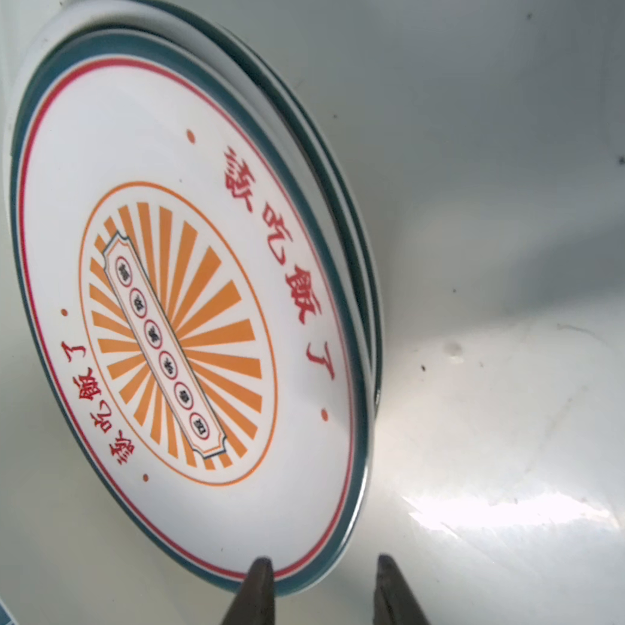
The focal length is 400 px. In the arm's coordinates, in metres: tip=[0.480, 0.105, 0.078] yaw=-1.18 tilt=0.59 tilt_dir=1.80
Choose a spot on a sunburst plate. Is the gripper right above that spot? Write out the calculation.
Sunburst plate: at (180, 319)
Spot straight below the gripper: (360, 508)
Gap right in the picture ≈ -0.074 m
Gap up in the picture ≈ 0.037 m
Picture right, in the arm's axes = (cos(yaw), sin(yaw)) = (cos(-1.18), sin(-1.18)) = (0.381, -0.925)
Picture up, in the arm's axes = (-sin(yaw), cos(yaw)) = (0.925, 0.381)
Move = gap right * picture right + gap up * picture up = -0.074 * (0.381, -0.925) + 0.037 * (0.925, 0.381) = (0.006, 0.083) m
Target = tip + move = (0.480, 0.105) + (0.006, 0.083) = (0.486, 0.188) m
Length of the move = sqrt(0.006^2 + 0.083^2) = 0.083 m
Lined up (within 0.02 m)? 0.083 >= 0.02, so no
